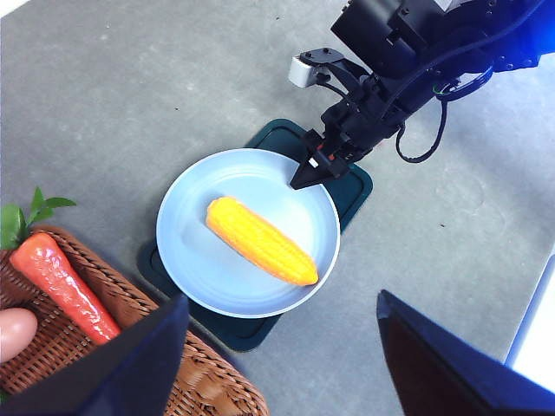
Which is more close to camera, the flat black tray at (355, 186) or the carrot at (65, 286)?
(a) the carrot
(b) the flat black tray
a
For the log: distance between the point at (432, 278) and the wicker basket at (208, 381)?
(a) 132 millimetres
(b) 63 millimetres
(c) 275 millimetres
c
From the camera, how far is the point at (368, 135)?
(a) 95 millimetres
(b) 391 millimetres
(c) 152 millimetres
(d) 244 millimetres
b
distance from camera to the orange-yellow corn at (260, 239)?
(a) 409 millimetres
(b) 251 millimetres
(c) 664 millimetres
a
